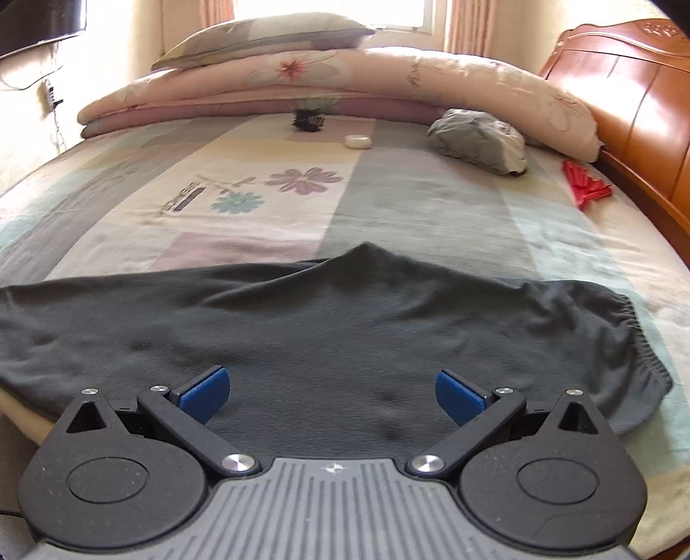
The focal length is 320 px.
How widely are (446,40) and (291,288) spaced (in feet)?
8.006

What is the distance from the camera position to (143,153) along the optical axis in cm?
61.9

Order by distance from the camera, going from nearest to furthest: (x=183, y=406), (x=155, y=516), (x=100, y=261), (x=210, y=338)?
(x=155, y=516), (x=183, y=406), (x=210, y=338), (x=100, y=261)

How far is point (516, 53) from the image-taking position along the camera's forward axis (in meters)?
1.569

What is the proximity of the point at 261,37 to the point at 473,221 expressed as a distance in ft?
2.794

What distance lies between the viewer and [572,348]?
0.724 ft

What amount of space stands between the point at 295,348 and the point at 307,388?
3.4 centimetres

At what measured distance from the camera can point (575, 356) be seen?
21.5 centimetres

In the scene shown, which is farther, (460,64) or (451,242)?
(460,64)

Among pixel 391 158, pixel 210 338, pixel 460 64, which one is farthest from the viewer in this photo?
pixel 460 64

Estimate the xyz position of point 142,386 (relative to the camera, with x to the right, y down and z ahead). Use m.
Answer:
(-0.136, 0.064, 0.193)

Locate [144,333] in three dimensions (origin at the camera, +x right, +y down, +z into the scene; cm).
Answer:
(-15.4, 3.0, 22.7)

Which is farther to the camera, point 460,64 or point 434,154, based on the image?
point 460,64

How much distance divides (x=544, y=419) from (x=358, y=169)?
1.568ft

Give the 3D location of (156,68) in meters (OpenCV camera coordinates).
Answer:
(-0.593, -0.760, 0.745)

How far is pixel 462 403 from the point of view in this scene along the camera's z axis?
0.343 feet

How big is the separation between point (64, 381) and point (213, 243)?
216mm

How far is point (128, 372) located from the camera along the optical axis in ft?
0.653

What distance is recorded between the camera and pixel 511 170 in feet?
1.633

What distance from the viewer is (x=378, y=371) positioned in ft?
0.702

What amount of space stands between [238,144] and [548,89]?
34.38 inches

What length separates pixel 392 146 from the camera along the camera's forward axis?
23.29 inches

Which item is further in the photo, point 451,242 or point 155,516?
point 451,242
